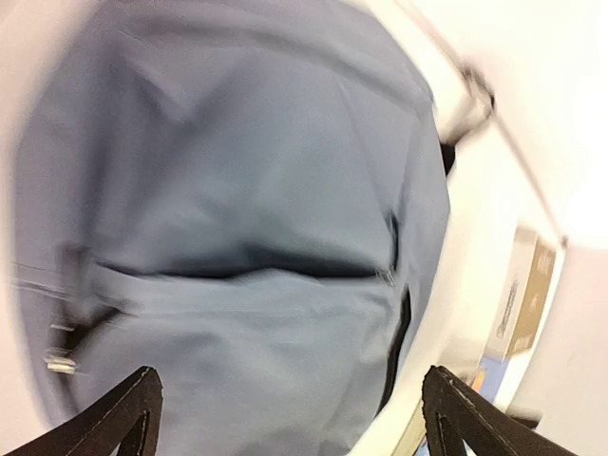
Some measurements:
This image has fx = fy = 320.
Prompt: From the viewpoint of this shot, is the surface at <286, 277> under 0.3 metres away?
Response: yes

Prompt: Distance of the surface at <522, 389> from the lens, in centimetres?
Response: It's about 63.1 centimetres away.

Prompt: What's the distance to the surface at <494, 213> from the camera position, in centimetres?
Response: It's 42.7 centimetres away.

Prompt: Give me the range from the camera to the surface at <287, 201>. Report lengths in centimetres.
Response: It's about 22.5 centimetres away.

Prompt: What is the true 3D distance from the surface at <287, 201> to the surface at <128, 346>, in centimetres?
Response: The distance is about 15.4 centimetres.

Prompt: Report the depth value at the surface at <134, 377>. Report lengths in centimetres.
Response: 8.1 centimetres from the camera.

